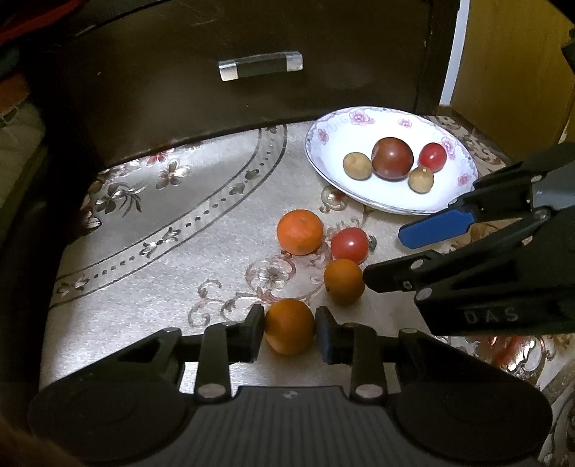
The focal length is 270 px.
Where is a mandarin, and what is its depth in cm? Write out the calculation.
Position in the image: (300, 231)
Endpoints: (276, 233), (323, 231)
Size in pixels = sqrt((323 - 276)**2 + (233 - 231)**2) = 47 px
Physical size ~ 3.5 cm
Distance from the camera = focal length * physical size / size in pixels = 270 * 3.5 / 47 = 20.1 cm
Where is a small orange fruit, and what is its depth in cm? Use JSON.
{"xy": [289, 330], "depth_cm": 14.0}
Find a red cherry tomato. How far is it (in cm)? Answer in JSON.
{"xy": [432, 156], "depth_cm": 23.7}
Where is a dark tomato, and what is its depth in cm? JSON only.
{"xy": [391, 158], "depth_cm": 22.4}
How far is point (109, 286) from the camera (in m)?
0.195
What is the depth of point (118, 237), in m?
0.229
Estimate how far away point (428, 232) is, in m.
0.152
